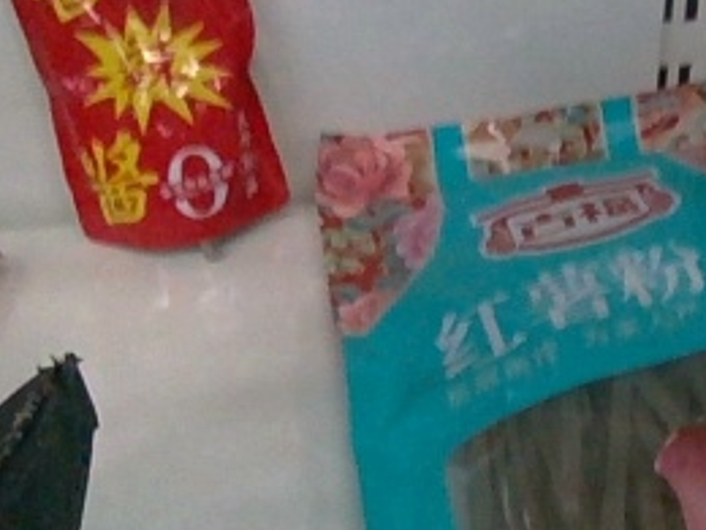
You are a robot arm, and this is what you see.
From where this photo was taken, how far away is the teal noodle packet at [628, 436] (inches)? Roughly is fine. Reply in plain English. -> Maybe 13 in.
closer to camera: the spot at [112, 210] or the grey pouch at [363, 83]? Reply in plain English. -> I can't see the grey pouch here.
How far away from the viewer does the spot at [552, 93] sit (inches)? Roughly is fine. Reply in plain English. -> 19 in from the camera.
